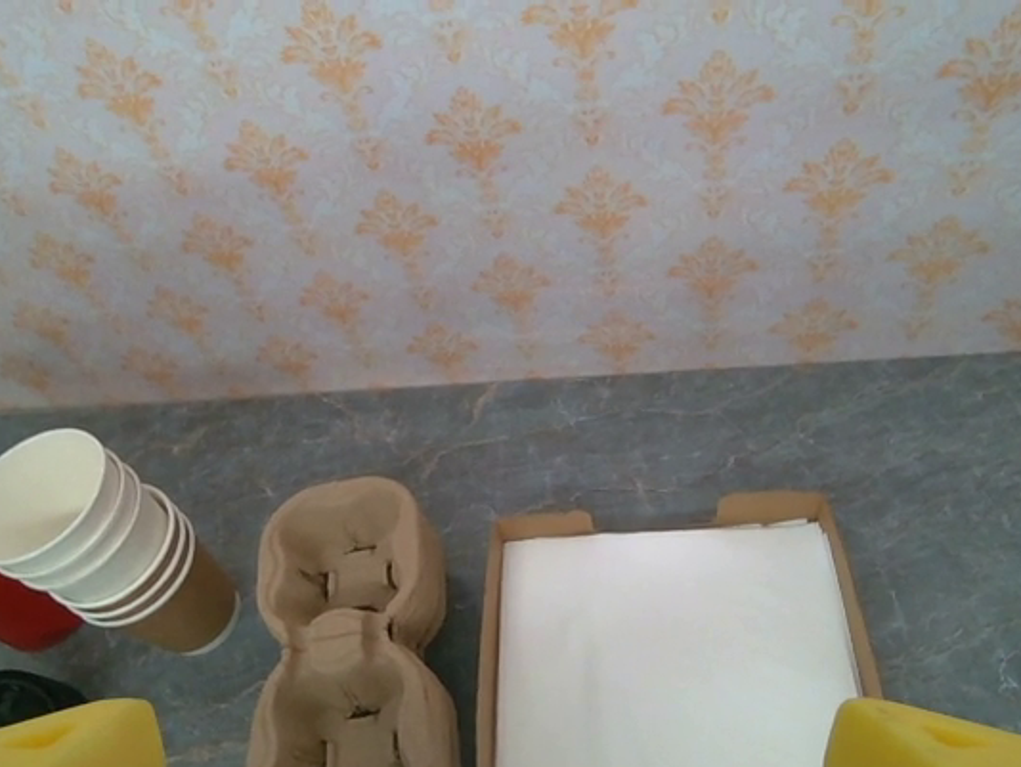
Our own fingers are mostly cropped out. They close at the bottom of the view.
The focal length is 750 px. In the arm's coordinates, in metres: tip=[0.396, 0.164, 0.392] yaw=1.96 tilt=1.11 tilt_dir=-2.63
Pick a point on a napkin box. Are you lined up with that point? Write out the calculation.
Napkin box: at (511, 708)
Spot straight below the gripper: below the image
Offset right in the image ≈ -0.069 m
Offset up in the image ≈ 0.116 m
Image right, in the arm's axes = (cos(yaw), sin(yaw)) = (cos(1.96), sin(1.96)) = (-0.379, 0.925)
Image up, in the arm's axes = (-sin(yaw), cos(yaw)) = (-0.925, -0.379)
Move = offset right * image right + offset up * image up = -0.069 * (-0.379, 0.925) + 0.116 * (-0.925, -0.379) = (-0.081, -0.108) m
New position = tip + move = (0.396, 0.164) + (-0.081, -0.108) = (0.315, 0.056) m
Distance to move = sqrt((-0.081)^2 + (-0.108)^2) = 0.135 m
Lined up (within 0.02 m)? 0.135 >= 0.02, so no
